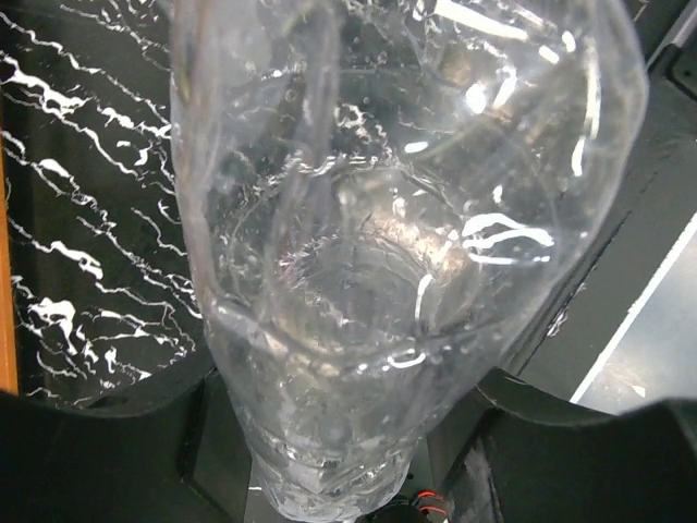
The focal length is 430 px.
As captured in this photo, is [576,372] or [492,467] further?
[576,372]

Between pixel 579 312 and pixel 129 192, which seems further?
pixel 579 312

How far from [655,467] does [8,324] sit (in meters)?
0.458

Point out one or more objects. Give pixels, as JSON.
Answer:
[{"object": "clear bottle", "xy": [403, 251]}]

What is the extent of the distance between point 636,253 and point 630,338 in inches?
3.38

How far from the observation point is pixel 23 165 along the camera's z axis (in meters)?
0.374

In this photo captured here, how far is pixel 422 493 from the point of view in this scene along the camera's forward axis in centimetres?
40.5

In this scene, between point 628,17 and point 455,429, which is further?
point 628,17

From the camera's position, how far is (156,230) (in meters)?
0.386

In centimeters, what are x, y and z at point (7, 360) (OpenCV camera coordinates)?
(-29.3, 8.1, 35.9)

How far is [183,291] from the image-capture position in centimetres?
39.1

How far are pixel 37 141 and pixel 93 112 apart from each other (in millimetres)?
55

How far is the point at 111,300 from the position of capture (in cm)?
38.6

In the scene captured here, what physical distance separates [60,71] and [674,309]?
628 millimetres

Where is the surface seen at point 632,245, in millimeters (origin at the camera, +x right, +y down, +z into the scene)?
(281, -20, 419)

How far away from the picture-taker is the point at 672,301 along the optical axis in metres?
0.426

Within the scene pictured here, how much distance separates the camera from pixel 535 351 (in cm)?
41.7

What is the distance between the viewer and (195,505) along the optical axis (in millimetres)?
78
